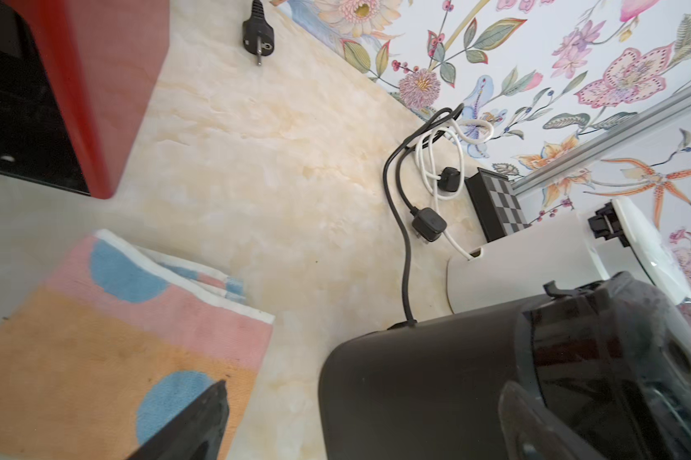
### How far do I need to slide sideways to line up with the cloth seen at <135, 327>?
left: 13.2 centimeters

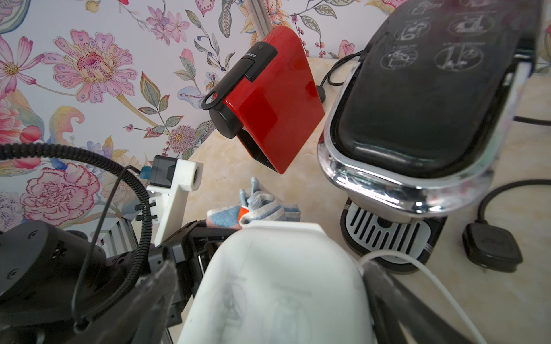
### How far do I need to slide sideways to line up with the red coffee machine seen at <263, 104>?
left: 1.4 centimeters

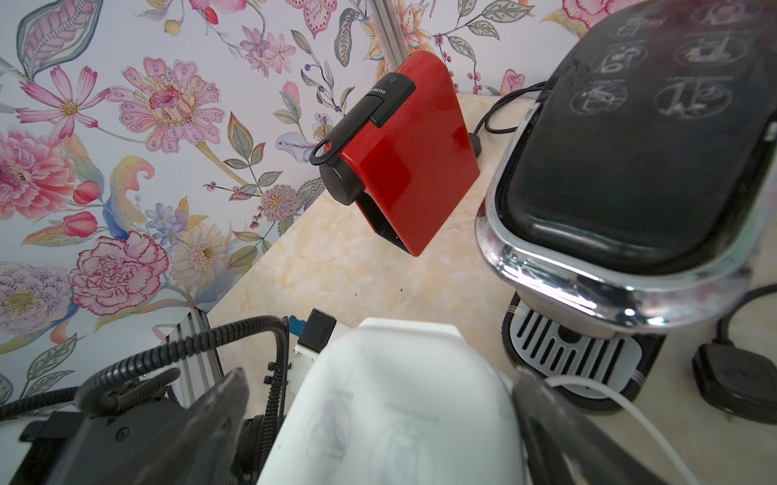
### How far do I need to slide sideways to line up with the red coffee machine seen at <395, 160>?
right: 1.6 centimeters

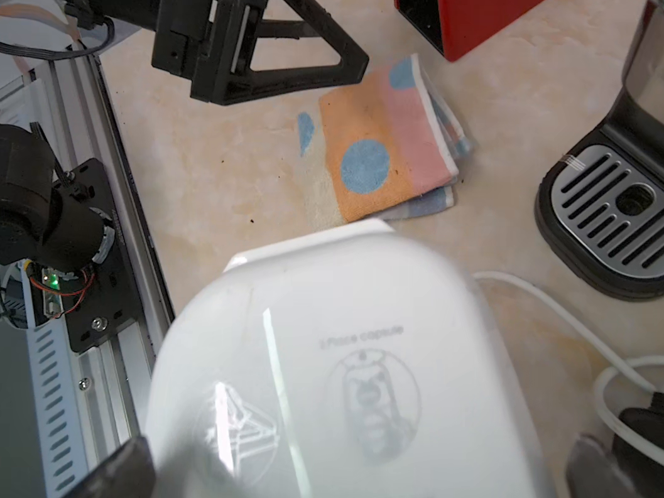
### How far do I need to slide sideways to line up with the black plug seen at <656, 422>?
right: 17.5 centimeters

